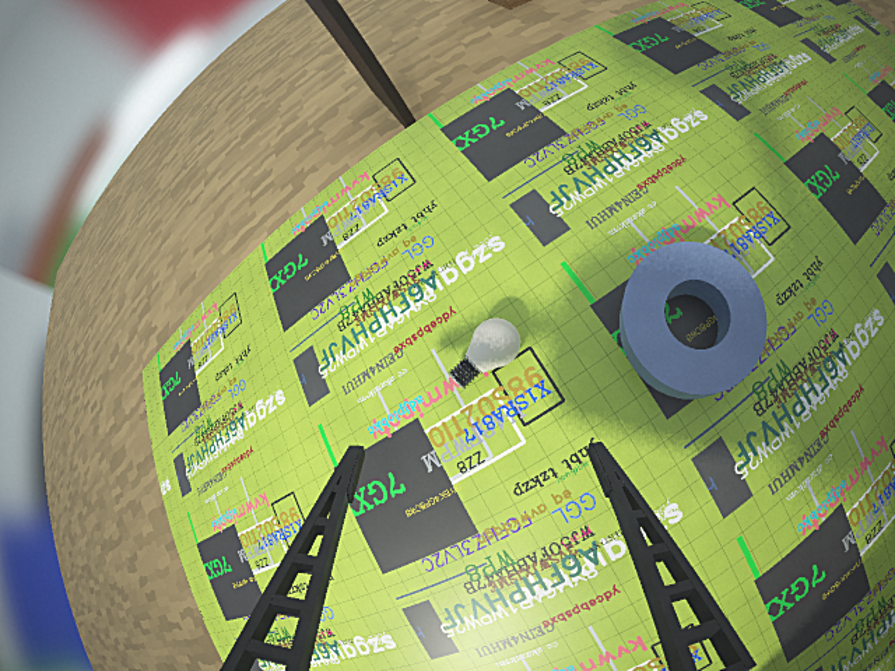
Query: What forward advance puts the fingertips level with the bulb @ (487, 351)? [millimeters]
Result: 45mm
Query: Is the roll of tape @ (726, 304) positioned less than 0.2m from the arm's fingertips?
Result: Yes
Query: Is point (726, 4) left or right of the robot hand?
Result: Right
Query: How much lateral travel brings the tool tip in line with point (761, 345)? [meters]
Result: 0.124m right
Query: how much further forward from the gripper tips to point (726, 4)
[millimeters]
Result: 193mm
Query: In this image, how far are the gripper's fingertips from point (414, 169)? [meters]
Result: 0.189m
